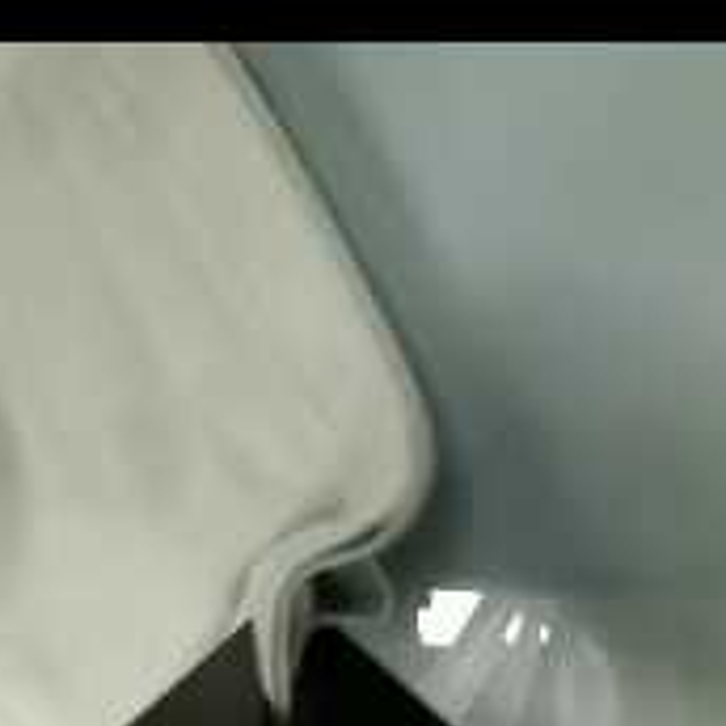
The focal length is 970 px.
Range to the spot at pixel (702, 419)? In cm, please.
The depth is 13.3 cm.
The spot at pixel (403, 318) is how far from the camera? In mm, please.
The camera is 147 mm from the spot at pixel (403, 318).
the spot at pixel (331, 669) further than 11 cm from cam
Yes
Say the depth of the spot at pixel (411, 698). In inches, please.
Approximately 5.8 in.
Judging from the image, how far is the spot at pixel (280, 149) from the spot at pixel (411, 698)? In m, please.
My estimate is 0.085 m.
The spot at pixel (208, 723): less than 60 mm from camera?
No
